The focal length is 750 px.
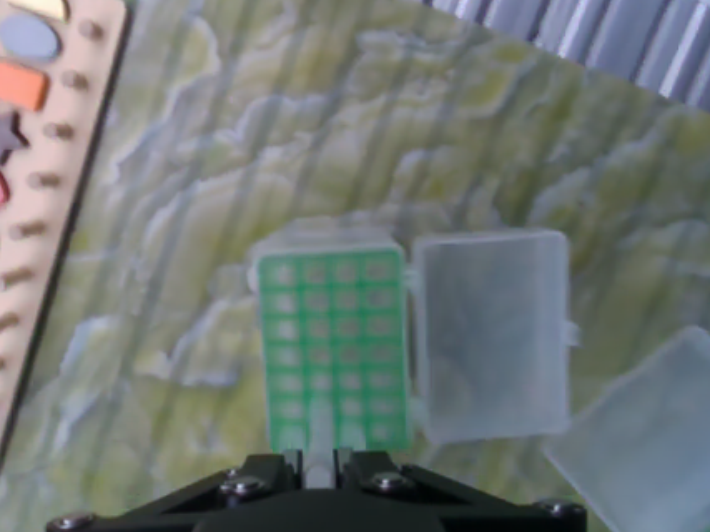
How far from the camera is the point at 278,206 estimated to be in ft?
1.85

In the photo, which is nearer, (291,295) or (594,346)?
(291,295)

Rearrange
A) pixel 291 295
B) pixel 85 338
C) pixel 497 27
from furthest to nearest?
pixel 85 338 > pixel 497 27 > pixel 291 295

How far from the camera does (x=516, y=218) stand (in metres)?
0.57

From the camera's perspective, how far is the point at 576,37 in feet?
1.79

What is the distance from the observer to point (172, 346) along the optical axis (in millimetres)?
584

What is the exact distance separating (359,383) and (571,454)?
239 millimetres

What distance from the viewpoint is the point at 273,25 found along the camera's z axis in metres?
0.54

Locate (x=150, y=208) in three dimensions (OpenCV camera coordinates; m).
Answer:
(-0.155, -0.043, 0.563)

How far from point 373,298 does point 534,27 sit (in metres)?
0.25

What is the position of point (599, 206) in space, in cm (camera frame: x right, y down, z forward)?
(18.1, -4.4, 56.4)

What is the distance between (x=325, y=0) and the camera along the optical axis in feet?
1.76

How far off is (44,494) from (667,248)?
1.725 ft

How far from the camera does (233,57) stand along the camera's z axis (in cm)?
54.3

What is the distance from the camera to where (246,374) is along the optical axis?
1.931 feet

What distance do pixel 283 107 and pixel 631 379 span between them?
33.5 centimetres

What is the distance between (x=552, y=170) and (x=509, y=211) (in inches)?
1.70

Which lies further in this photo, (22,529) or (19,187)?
(22,529)

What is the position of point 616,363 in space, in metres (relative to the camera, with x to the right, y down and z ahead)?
(0.200, 0.075, 0.587)

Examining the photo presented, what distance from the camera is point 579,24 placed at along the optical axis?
543mm

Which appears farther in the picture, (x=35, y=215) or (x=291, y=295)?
(x=35, y=215)

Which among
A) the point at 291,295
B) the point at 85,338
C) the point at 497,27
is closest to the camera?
the point at 291,295

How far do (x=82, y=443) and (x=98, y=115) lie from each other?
0.26 metres
